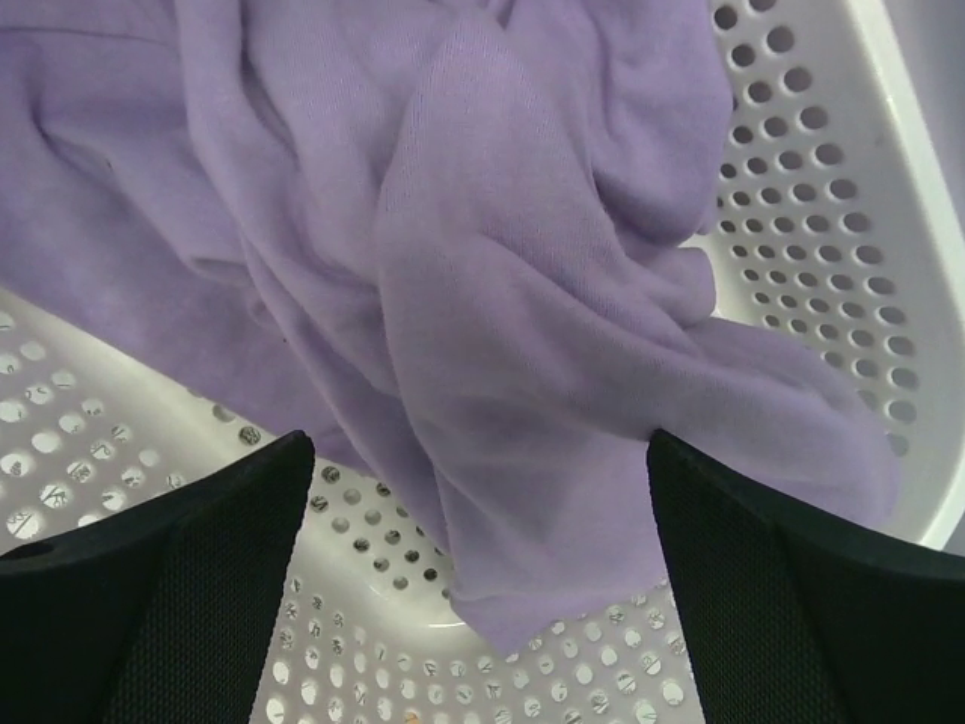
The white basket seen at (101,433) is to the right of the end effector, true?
No.
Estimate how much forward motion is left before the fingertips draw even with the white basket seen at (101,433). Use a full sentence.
Measured along the approach axis, the fingertips are short of the white basket seen at (101,433) by 0.5 in.
